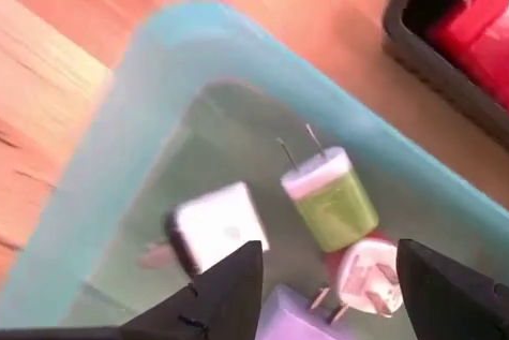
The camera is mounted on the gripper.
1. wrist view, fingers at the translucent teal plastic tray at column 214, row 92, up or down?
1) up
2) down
1)
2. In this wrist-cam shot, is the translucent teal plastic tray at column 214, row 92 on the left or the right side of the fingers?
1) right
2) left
2)
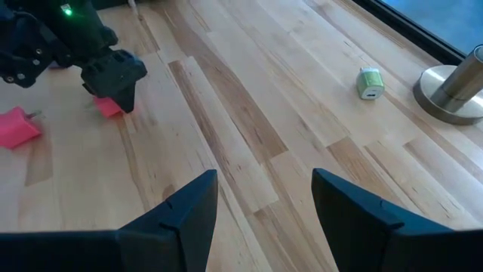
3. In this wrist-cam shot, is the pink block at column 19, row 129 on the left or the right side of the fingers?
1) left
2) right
1)
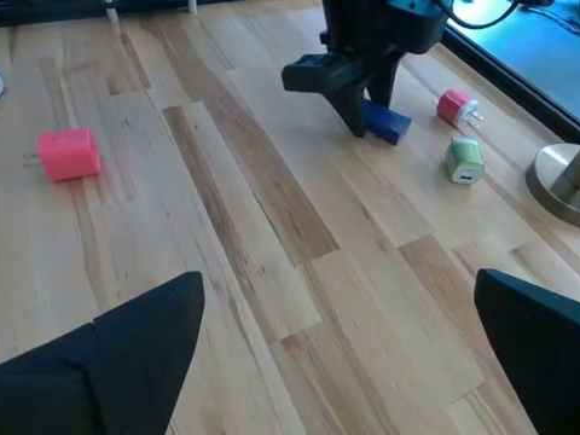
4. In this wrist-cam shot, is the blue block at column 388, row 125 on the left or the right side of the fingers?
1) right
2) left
1)
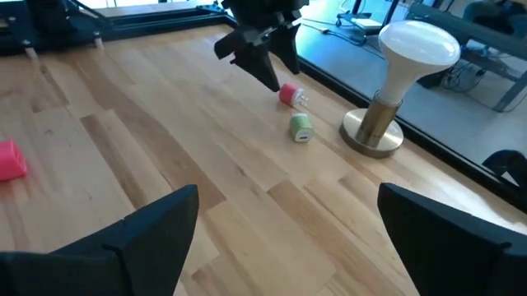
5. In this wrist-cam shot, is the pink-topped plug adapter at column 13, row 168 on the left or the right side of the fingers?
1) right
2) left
2)
